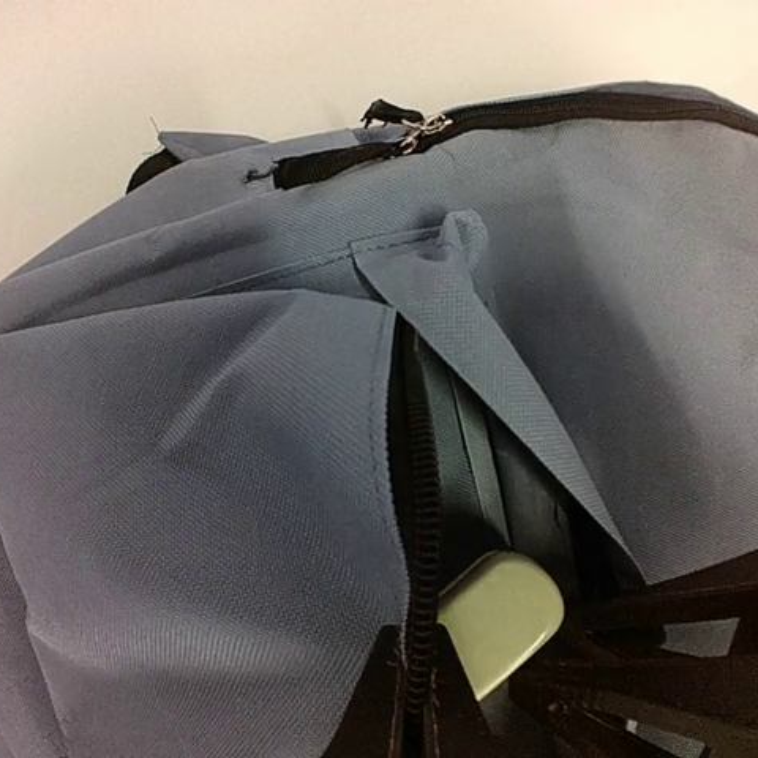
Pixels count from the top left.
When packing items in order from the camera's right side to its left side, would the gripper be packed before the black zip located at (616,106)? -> No
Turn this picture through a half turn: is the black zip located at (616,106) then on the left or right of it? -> Left
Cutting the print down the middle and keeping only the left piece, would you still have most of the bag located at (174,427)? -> Yes
